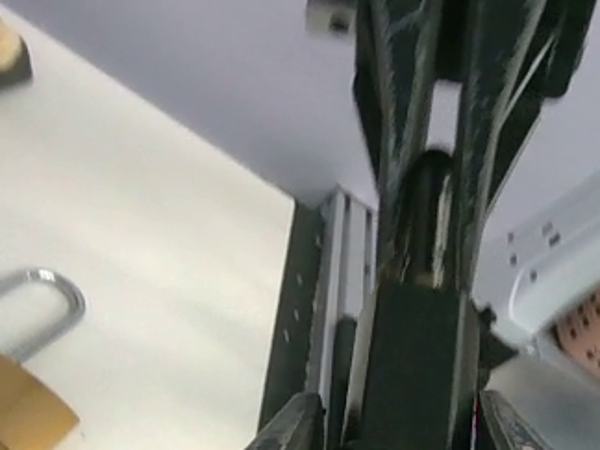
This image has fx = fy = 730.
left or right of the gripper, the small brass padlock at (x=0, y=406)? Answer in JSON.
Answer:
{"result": "left"}
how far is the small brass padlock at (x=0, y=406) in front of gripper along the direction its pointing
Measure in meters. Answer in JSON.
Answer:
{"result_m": 0.112}
